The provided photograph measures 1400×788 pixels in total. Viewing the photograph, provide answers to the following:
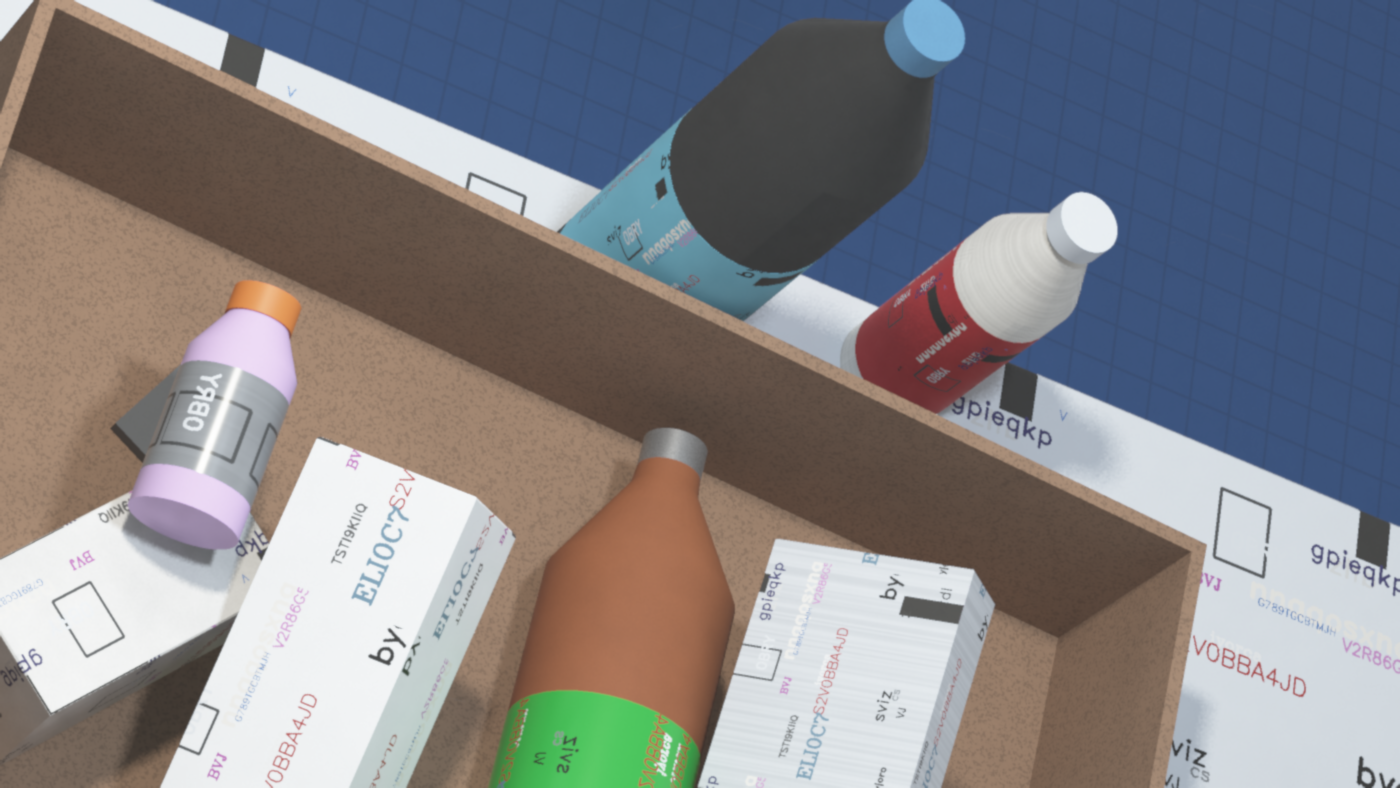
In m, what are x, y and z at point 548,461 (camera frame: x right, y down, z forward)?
(-0.070, 0.031, 2.268)

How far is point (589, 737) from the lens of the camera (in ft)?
6.959

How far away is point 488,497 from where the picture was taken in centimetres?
224.4

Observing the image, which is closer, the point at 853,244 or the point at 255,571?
the point at 255,571

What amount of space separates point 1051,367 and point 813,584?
59.03 inches

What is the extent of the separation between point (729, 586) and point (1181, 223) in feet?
5.031

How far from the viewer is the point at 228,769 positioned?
6.646ft

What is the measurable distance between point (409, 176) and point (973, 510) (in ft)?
1.069

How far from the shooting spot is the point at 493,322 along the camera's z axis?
87.95 inches

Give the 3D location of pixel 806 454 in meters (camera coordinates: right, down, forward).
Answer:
(0.049, 0.028, 2.275)

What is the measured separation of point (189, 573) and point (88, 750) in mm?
94

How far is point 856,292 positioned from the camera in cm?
358.7

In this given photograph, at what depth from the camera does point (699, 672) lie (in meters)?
2.162

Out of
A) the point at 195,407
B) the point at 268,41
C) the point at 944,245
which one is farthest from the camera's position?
the point at 944,245

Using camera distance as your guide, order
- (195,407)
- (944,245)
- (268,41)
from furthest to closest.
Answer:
(944,245) > (268,41) > (195,407)

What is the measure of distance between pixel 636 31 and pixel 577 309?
1391 millimetres

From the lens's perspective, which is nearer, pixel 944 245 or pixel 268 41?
pixel 268 41

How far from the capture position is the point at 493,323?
7.332ft

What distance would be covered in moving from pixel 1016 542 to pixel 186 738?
456 mm

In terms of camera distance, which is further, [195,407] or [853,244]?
[853,244]

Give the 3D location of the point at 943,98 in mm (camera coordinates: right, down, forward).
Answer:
(183, -222, 3699)

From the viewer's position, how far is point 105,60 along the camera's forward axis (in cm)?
211.9

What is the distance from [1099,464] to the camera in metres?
2.428
